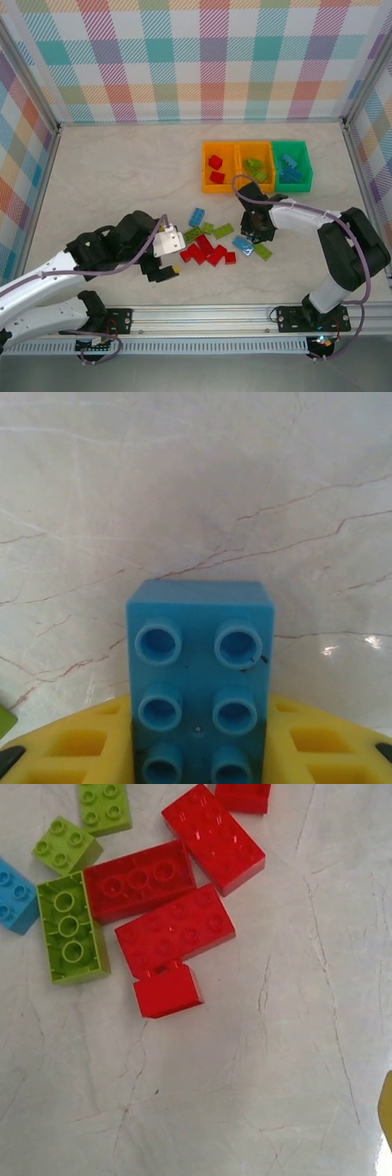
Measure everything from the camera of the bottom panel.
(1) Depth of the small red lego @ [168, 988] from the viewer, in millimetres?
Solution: 224 millimetres
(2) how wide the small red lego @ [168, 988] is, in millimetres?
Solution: 21 millimetres
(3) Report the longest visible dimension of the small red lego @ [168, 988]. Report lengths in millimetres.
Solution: 32 millimetres
